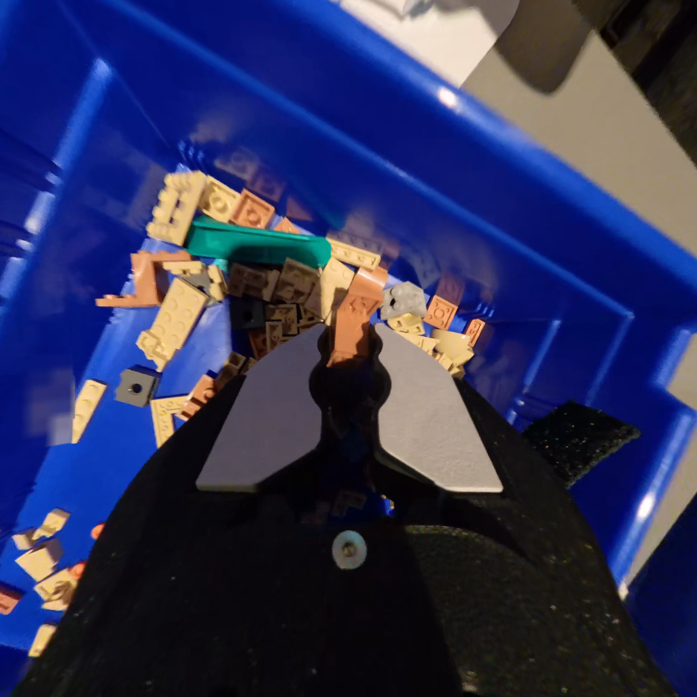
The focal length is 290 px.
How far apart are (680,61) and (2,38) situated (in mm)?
1891

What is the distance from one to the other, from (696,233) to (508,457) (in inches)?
10.21

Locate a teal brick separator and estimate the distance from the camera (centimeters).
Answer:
[256, 243], 14.4 centimeters

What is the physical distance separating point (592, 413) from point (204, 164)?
0.182 m

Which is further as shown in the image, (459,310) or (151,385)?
(459,310)

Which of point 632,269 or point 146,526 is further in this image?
point 632,269

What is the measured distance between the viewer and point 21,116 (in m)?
0.081

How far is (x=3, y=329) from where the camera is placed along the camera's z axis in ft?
0.326

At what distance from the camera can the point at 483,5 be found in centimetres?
16.0

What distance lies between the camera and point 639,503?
0.083 m

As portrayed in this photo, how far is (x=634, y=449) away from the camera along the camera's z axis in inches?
3.50

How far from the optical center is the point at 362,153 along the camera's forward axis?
0.284 ft

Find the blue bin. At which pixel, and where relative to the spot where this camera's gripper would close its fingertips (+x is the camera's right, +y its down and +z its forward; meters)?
(377,124), offset (0.008, -0.049, -0.068)

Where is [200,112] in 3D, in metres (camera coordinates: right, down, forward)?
(-0.050, -0.080, 0.100)

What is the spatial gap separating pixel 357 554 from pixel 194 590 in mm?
26

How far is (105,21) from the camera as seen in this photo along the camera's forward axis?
0.079 meters

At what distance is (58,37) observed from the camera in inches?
3.19

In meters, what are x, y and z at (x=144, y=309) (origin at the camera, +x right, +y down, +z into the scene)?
(-0.103, -0.020, 0.148)

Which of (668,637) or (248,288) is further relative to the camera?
(668,637)
